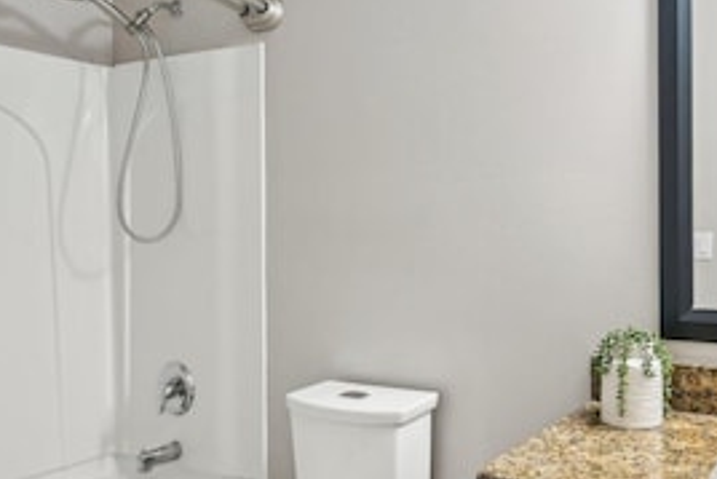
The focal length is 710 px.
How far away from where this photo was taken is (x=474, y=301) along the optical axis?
1.80 metres

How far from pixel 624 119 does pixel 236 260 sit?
129 cm

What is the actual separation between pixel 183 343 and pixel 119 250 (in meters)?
0.44

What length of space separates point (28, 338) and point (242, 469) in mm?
784

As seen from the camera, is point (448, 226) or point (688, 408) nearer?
point (688, 408)

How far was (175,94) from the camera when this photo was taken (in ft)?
8.06

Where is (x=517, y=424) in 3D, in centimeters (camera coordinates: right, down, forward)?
(41, 46, 172)

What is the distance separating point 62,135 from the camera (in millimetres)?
2562

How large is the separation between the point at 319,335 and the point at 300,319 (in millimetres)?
83

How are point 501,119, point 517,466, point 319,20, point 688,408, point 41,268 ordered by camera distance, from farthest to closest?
point 41,268 → point 319,20 → point 501,119 → point 688,408 → point 517,466

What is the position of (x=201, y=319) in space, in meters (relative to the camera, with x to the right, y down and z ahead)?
(-0.47, 0.26, 2.42)

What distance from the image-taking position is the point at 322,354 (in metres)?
2.12

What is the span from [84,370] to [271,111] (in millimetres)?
1096

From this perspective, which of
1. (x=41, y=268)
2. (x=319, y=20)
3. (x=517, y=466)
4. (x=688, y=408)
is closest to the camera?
(x=517, y=466)

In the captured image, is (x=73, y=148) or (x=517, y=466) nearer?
(x=517, y=466)

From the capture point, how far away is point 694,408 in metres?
1.43

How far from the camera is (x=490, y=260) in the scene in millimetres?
1768

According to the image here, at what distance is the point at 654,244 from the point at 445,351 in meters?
0.63

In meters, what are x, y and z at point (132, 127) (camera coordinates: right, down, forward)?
(-0.72, -0.38, 2.59)

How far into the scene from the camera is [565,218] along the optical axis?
5.36ft

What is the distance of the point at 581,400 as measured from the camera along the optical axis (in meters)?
1.61

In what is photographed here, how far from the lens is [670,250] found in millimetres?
1452
